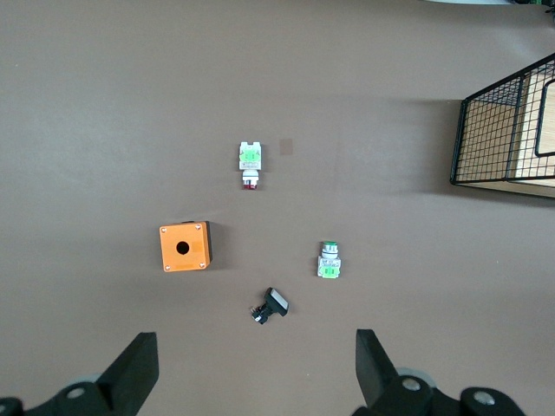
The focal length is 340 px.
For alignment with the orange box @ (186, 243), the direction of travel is left.
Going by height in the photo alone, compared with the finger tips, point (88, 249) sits higher.
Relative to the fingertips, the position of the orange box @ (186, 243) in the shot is higher.
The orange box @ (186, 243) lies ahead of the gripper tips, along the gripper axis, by 39.9 cm.
